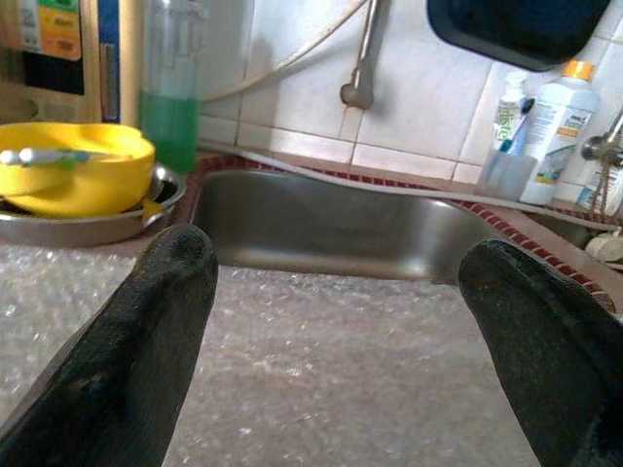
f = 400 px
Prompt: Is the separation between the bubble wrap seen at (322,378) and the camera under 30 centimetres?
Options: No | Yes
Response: Yes

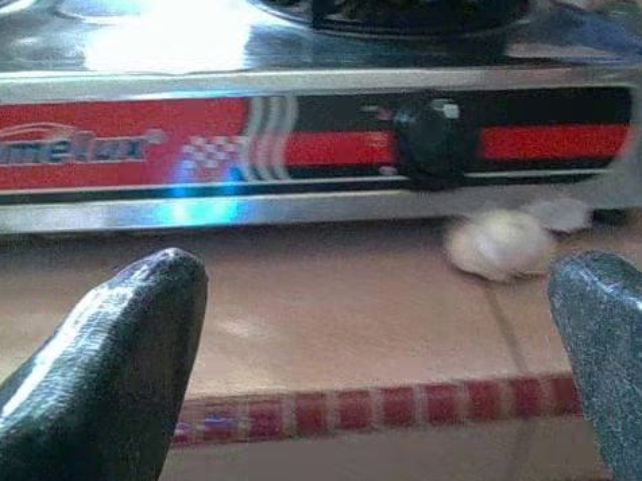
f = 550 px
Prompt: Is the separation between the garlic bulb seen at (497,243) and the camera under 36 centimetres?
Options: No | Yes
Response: Yes

